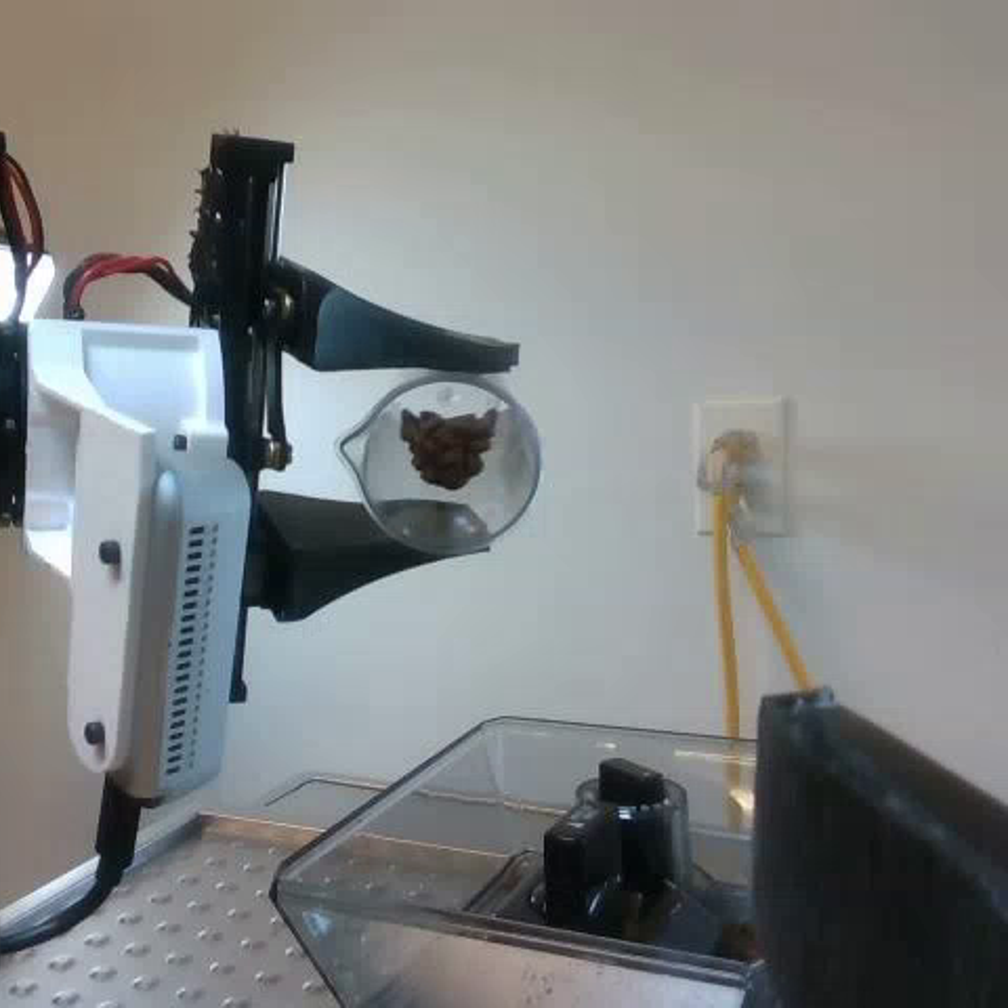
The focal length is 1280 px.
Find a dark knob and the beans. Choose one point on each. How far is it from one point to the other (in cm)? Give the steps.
Dark knob: pixel (610, 830), depth ≈ 37.1 cm
Beans: pixel (446, 448), depth ≈ 39.2 cm
Difference across the image ≈ 12.0 cm
Depth difference = 39.2 - 37.1 = 2.1 cm
Straight-line distance = √(difference across the image² + depth difference²) = √(12.0² + 2.1²) = 12.2 cm
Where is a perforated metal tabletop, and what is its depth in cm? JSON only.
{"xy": [169, 925], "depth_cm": 45.9}
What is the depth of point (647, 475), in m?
1.153
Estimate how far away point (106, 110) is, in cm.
141.2
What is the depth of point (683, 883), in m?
0.380
